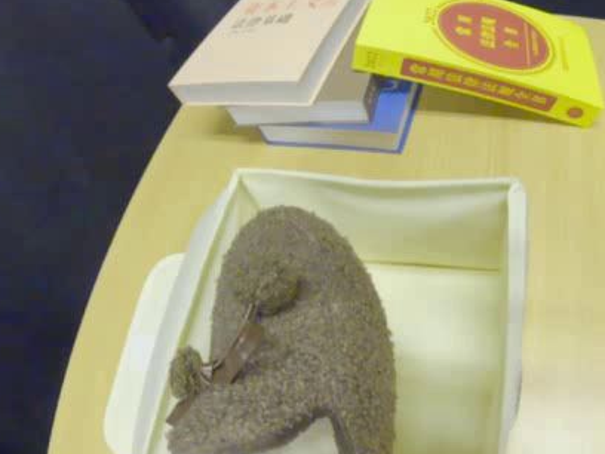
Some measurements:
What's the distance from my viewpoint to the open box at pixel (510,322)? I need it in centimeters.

Approximately 21.2 cm

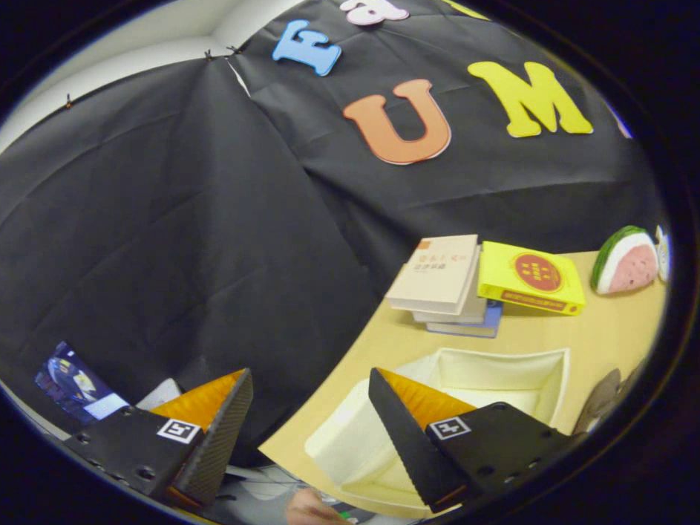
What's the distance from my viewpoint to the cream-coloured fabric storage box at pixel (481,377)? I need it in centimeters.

Approximately 27.4 cm

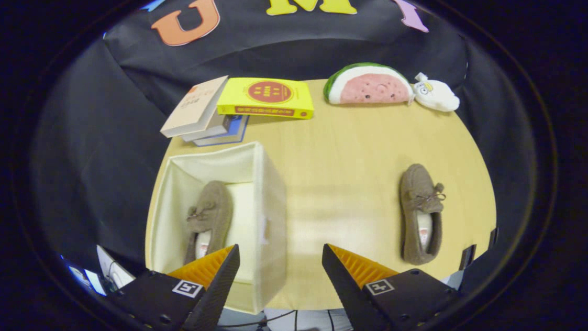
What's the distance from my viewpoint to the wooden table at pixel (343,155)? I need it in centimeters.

Approximately 39.3 cm

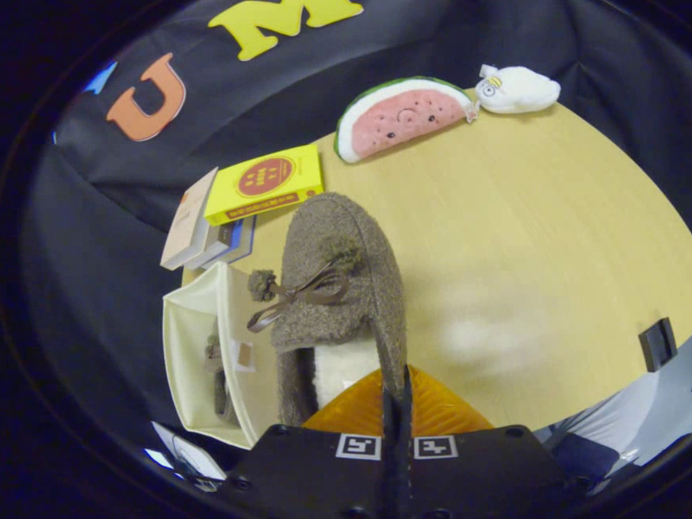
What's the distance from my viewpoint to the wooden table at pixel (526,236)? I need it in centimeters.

Approximately 29.5 cm

